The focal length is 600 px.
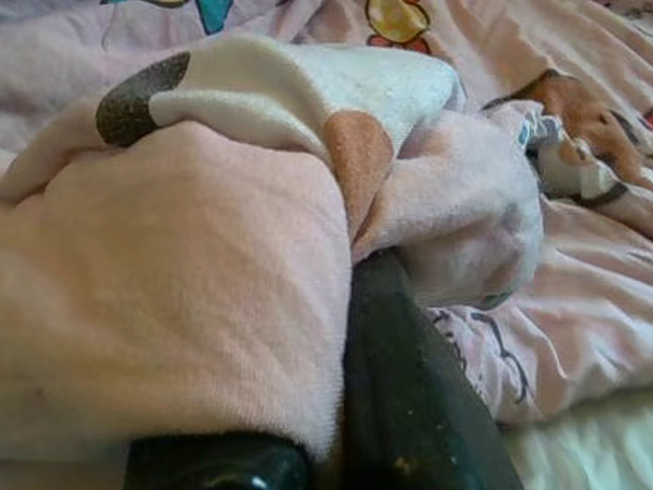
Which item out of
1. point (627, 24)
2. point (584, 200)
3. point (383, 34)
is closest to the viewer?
point (584, 200)

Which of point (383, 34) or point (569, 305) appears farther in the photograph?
point (383, 34)

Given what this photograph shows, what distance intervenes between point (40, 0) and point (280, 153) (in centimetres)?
37.4

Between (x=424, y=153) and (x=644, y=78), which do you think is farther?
(x=644, y=78)

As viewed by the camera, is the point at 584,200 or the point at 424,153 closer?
the point at 424,153

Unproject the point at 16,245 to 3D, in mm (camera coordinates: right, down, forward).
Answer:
(-41, 0, 75)

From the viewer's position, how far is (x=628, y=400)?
41.8 cm

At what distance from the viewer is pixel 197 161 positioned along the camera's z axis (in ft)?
0.21

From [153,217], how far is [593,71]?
24.69 inches

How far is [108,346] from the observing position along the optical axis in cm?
5.8

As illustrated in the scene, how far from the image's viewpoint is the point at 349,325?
6.8cm

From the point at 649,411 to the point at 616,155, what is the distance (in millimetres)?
212

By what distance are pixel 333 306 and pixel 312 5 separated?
0.53 meters

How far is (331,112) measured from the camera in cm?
7.6

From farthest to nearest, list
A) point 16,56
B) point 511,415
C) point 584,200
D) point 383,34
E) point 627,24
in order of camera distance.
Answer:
1. point 627,24
2. point 383,34
3. point 584,200
4. point 511,415
5. point 16,56

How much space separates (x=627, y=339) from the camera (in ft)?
1.28

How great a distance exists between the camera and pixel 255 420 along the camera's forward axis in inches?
2.15

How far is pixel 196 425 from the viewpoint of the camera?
0.05 meters

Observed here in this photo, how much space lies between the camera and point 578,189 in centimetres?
46.1

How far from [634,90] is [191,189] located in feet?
2.08

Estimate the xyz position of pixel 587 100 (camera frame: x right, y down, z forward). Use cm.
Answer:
(23.3, -12.9, 54.9)

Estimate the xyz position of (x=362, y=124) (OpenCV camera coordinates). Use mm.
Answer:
(5, -16, 79)
